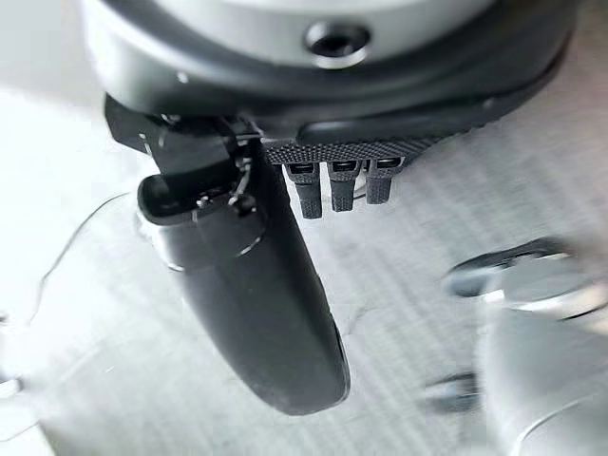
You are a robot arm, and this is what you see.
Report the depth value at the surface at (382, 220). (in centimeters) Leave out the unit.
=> 56.9
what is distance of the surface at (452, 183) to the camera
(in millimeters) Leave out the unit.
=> 522
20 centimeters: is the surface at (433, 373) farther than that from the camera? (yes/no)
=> yes
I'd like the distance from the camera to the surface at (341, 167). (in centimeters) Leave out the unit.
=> 12.4
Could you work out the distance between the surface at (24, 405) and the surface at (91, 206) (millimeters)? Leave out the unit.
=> 868
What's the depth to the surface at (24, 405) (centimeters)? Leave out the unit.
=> 105.1
